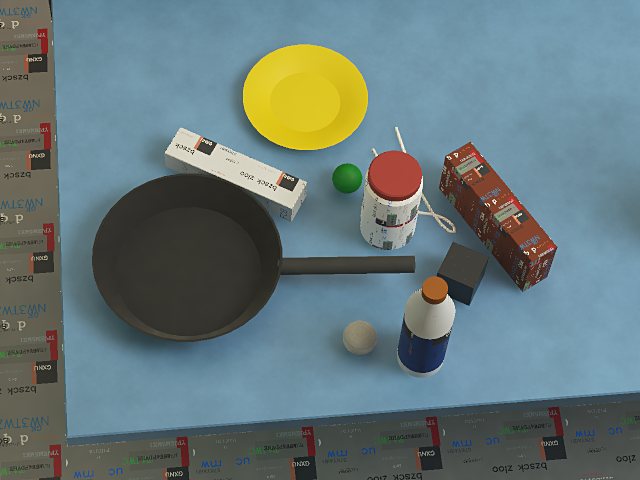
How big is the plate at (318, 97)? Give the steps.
Physical size: about 16.7 cm
Edges: (243, 97), (367, 97)
Size in the image = 367 - 243 = 124 px
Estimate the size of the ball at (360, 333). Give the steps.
Physical size: about 4.1 cm
Edges: (360, 321), (360, 354)
Size in the image = 354 - 321 = 33 px
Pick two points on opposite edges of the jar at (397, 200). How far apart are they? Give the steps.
Physical size: about 7.0 cm
Edges: (363, 197), (419, 203)
Size in the image = sqrt((419 - 363)^2 + (203 - 197)^2) = 56 px
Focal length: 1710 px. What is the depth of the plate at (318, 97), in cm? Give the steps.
Depth = focal length * physical size / size in the image = 1710 * 16.7 / 124 = 230.3 cm
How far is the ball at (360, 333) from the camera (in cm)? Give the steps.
Depth = focal length * physical size / size in the image = 1710 * 4.1 / 33 = 212.5 cm
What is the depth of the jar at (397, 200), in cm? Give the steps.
Depth = focal length * physical size / size in the image = 1710 * 7.0 / 56 = 213.8 cm
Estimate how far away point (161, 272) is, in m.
2.193
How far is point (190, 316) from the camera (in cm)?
216.6
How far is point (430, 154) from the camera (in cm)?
229.7
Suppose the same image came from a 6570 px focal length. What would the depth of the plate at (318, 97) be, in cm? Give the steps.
Depth = focal length * physical size / size in the image = 6570 * 16.7 / 124 = 884.8 cm
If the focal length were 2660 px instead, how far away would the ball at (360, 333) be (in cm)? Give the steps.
Depth = focal length * physical size / size in the image = 2660 * 4.1 / 33 = 330.5 cm
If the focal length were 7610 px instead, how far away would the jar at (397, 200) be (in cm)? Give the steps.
Depth = focal length * physical size / size in the image = 7610 * 7.0 / 56 = 951.2 cm
